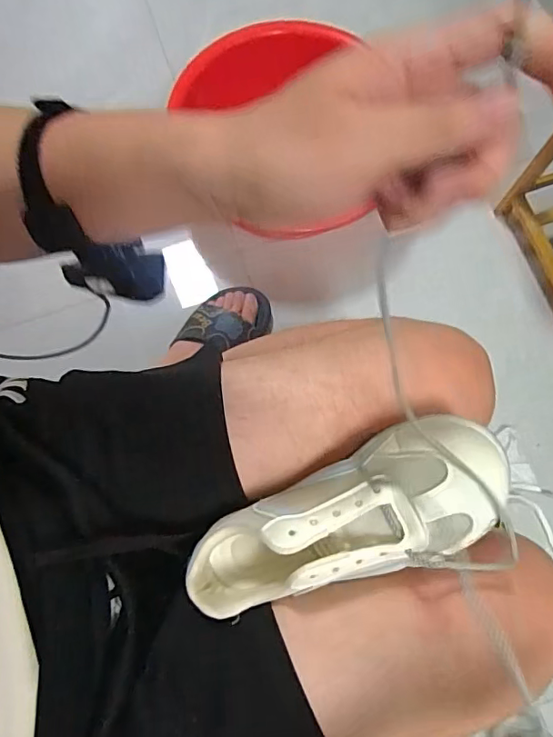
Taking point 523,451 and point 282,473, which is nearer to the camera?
point 282,473

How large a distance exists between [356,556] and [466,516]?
0.255ft

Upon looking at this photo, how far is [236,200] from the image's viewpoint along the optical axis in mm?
244

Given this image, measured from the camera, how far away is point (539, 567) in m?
0.400

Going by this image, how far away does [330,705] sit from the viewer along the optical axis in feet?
1.171

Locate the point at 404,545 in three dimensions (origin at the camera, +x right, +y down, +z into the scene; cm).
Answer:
(8.4, 12.0, 35.0)

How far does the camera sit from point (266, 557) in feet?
1.449

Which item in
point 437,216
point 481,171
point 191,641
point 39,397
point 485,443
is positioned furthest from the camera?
point 39,397

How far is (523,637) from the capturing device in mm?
366

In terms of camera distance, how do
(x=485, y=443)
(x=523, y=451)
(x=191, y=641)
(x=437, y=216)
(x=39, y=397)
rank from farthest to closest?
(x=523, y=451)
(x=39, y=397)
(x=191, y=641)
(x=485, y=443)
(x=437, y=216)

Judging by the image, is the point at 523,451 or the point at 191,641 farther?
the point at 523,451

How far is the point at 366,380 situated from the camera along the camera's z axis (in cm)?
41.7

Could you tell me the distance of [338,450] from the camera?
40.9cm

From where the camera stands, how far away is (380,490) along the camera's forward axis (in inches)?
13.90

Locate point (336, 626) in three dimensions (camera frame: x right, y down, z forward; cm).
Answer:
(4.2, 18.9, 37.6)

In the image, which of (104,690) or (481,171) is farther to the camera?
(104,690)

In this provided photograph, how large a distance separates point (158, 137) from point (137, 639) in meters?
0.351

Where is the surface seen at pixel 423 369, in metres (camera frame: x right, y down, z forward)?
(0.115, 0.002, 0.423)

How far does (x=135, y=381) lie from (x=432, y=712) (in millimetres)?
353

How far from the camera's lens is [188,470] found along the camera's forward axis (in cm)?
42.7

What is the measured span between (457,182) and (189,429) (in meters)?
0.292

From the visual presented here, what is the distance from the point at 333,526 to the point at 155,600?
16.0 cm

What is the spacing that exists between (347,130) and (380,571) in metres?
0.305
